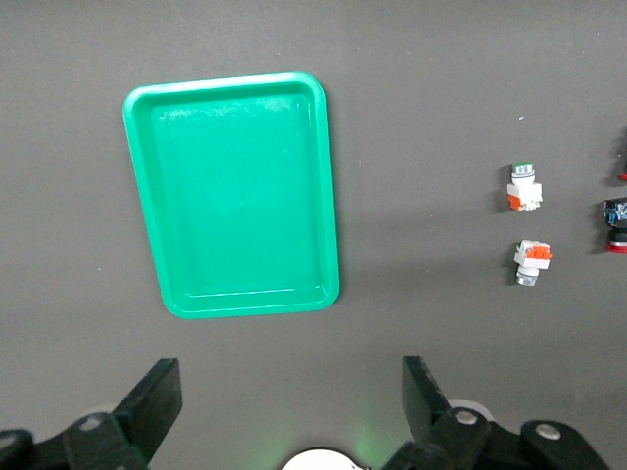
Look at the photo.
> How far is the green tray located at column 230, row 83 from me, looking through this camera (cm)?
roughly 48.4 centimetres
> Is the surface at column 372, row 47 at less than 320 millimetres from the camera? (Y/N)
N
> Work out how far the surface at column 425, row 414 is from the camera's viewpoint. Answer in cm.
roughly 11.6 centimetres
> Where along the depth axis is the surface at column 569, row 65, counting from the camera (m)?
roughly 0.495 metres
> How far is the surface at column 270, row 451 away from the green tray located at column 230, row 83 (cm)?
roughly 62.0 centimetres
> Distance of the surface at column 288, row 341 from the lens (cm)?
roughly 61.6 centimetres
